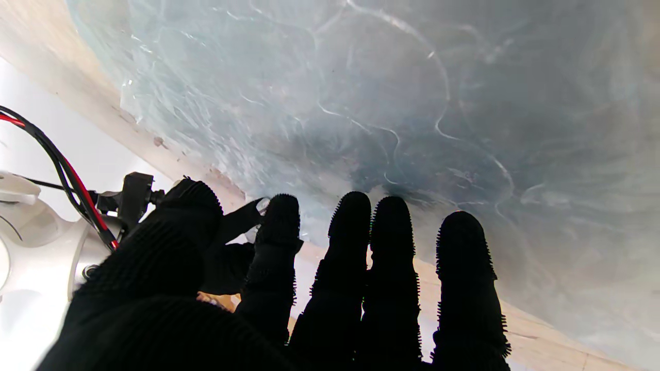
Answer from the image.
Check whether the spot at <557, 220> lies at a greater depth than the spot at <614, 184>. (yes/no)
Answer:
Yes.
Give me the depth of the spot at <561, 135>. In millimetres, please.
Answer:
Around 68 millimetres.
Find the distance between the spot at <582, 209> and the camera. In millimetres, please.
Answer:
Around 84 millimetres.
The spot at <615, 221> from the spot at <557, 220>, distance (millimetres)?
Answer:
Around 14 millimetres.
What's the length of the vector from the spot at <472, 140> to the spot at <614, 184> (millimetres)?
Answer:
Around 36 millimetres.
Could you estimate how far the spot at <615, 221> is from the camera (millimetres)?
Answer:
Around 81 millimetres.
What's the range from the camera to the spot at <600, 197> (millimetres)?
Answer:
Around 77 millimetres.
The spot at <472, 140> — depth (millimetres)?
Answer:
Around 84 millimetres.
